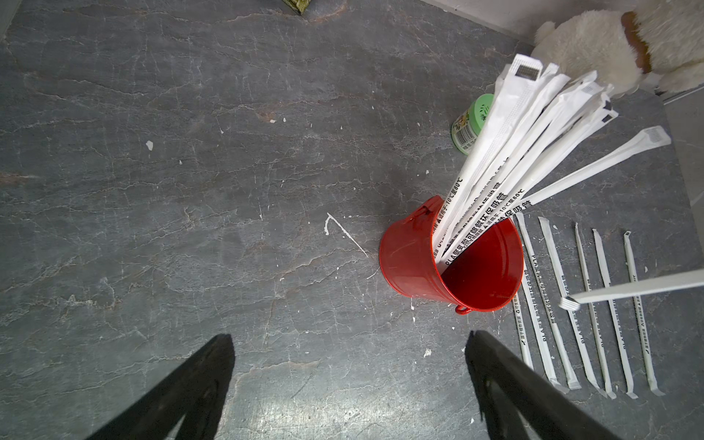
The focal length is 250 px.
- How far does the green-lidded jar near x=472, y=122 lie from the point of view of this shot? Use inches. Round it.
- 13 inches
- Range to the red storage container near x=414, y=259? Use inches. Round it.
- 9 inches
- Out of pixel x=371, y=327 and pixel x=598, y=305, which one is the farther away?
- Pixel x=598, y=305
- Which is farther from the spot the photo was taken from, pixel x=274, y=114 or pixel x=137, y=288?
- Pixel x=274, y=114
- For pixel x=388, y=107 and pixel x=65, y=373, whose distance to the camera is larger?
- Pixel x=388, y=107
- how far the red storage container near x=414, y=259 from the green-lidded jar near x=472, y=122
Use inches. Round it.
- 8 inches
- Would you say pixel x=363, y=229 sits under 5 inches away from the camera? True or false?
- False
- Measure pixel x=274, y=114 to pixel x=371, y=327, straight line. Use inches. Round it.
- 10 inches
